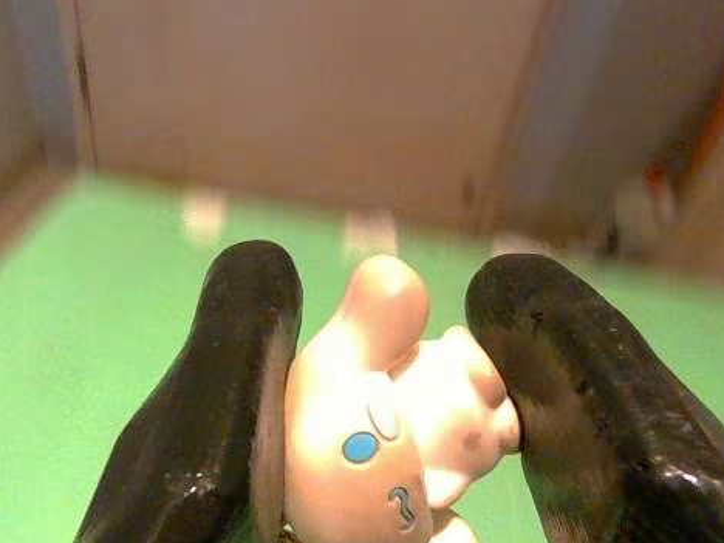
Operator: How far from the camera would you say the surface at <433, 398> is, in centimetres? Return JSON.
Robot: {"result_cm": 8}
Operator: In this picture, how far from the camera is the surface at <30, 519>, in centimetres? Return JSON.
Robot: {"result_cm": 28}
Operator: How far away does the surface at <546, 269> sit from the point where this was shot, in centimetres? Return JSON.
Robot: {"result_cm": 9}
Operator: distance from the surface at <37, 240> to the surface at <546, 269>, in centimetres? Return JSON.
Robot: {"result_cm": 43}
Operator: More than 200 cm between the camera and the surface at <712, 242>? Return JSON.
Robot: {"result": false}
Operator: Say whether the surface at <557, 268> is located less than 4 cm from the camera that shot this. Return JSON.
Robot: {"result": false}
